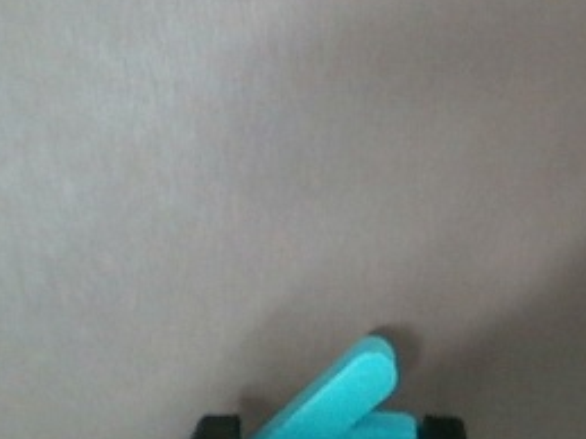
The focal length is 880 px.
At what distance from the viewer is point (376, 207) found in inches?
6.36

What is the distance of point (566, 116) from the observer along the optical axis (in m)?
0.15

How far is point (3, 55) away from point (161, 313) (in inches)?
2.25

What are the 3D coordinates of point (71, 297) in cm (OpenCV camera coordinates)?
(-4.2, 1.5, 17.6)

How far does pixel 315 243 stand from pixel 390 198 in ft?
0.05

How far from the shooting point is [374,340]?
0.527ft

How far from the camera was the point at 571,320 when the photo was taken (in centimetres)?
15.9

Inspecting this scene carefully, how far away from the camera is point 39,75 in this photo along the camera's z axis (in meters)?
0.17

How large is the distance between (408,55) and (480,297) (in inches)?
1.83

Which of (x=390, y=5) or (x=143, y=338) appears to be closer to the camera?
(x=390, y=5)

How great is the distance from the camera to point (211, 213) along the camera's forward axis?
0.550ft

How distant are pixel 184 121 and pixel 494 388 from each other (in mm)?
77

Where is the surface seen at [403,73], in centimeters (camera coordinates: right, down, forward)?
(2.0, -2.6, 15.5)

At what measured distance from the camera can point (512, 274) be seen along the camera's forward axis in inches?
6.27

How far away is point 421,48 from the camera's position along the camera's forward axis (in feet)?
0.51

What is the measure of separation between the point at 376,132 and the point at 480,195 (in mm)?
22

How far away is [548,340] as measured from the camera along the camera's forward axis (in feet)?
0.53

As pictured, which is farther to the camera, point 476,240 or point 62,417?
point 62,417

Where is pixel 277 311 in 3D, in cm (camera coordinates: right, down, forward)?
(-0.3, 1.7, 16.9)

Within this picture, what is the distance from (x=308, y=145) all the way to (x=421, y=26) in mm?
30

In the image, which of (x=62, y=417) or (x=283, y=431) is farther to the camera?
(x=62, y=417)
